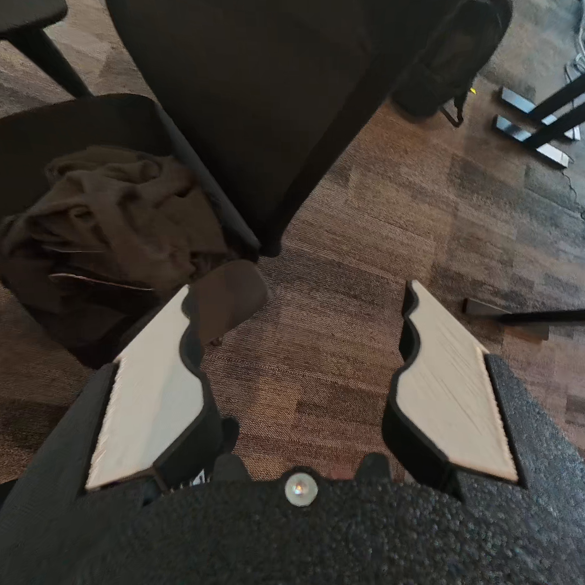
> Of the surface at 541,105 and the surface at 334,532, which one is farther from the camera?
the surface at 541,105
> Is it the surface at 489,122 or the surface at 149,284 that's farther from the camera?
the surface at 489,122
> Looking at this photo, what's the depth of the surface at 2,189?
about 0.55 m
> What depth would a depth sensor at the camera report for the surface at 440,115?
about 1.47 m
> How far would I have to move to get from the surface at 149,284 to the surface at 541,105 in a straight line?
about 2.20 m
> Report the depth value at the surface at 384,117.
about 1.38 m
> Please give distance of the surface at 489,122 from the surface at 440,115.
about 0.33 m
